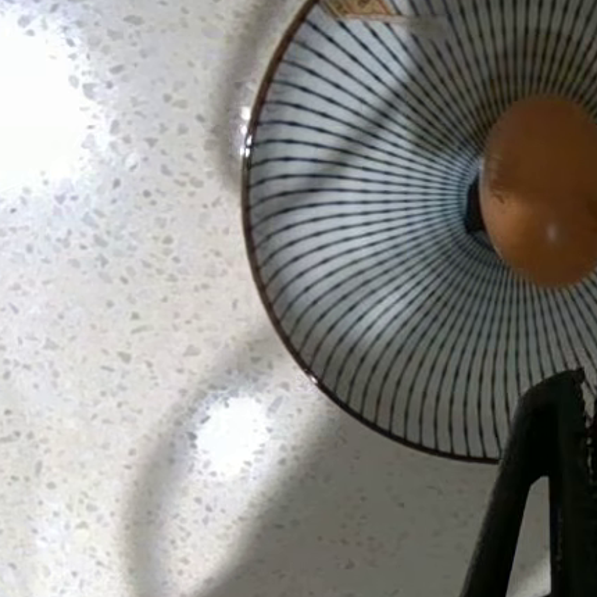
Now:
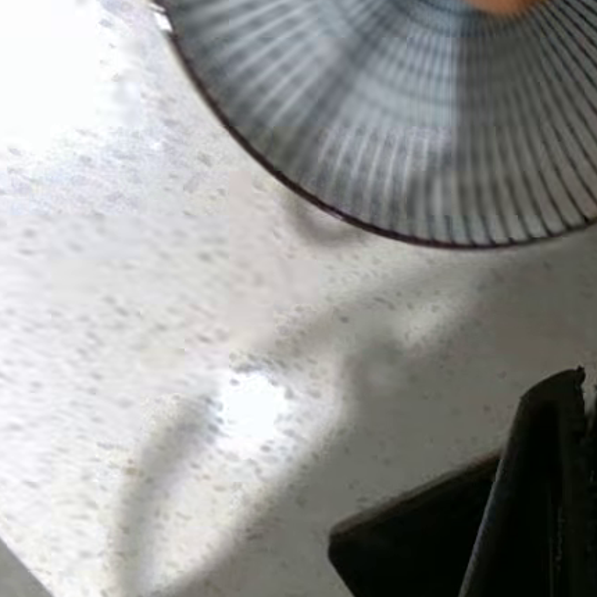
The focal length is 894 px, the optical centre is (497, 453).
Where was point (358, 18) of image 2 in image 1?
[422, 274]
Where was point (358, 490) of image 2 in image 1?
out of view
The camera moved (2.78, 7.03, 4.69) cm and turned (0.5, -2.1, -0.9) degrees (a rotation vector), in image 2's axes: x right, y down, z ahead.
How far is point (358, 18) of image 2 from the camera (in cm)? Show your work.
Same point in image 1: (422, 274)
Lens distortion: small
Corrected for the turn = (422, 274) rotated by (-0.5, 2.1, 0.9) degrees = (458, 282)
Disparity in y = 282 - 18 = 264 px
Pixels from centre = 282 - 453 = -171 px
Depth = (focal length · move down - pixels from centre · move ahead) / disparity = (894 · 7.03 - (-171) · 4.69) / 264 = (6284.82 - (-801.99)) / 264 = 7086.81 / 264 = 26.8 cm
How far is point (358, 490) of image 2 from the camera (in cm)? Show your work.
Same point in image 1: out of view, so can't triangulate
Depth by eye ≈ 34.9 cm
